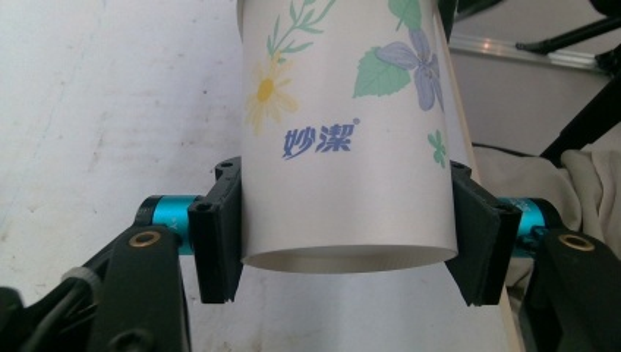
Could you estimate how far the point at (555, 170) is from the camera? Answer in centimetres.
Around 38.6 centimeters.

Give the pixel coordinates of the cup.
(344, 131)

